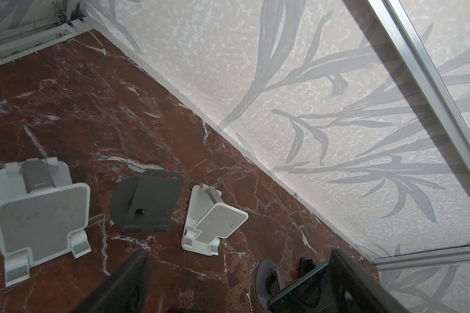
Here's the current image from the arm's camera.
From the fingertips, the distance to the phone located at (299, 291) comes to 31.8 centimeters.
